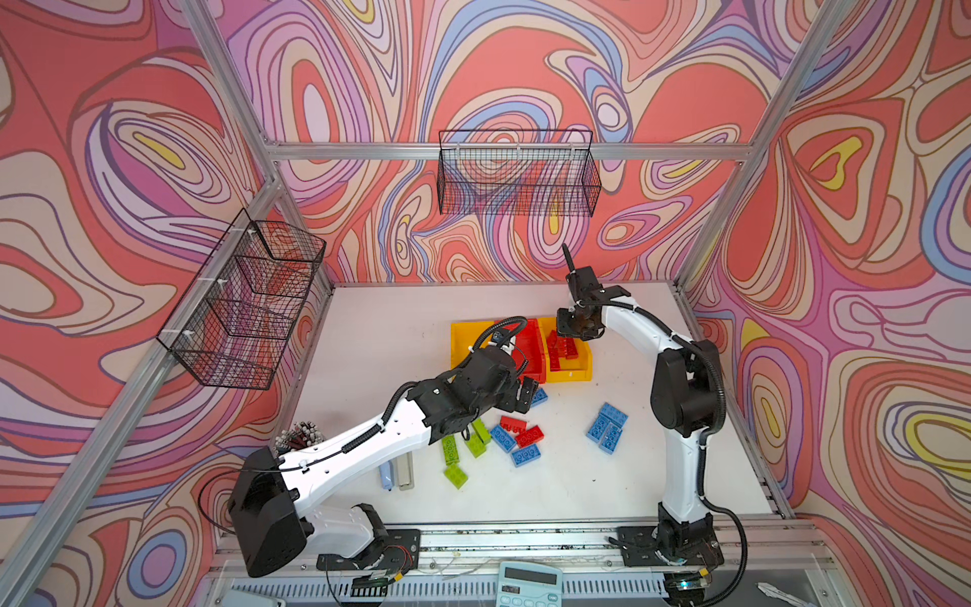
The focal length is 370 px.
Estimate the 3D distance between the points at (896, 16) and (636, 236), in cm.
63.6
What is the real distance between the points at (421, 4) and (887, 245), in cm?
96.1
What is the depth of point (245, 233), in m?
0.809
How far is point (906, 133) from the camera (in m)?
0.602
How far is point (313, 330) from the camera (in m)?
1.177
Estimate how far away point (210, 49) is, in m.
0.745
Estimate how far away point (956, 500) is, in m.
0.534
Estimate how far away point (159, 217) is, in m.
0.638
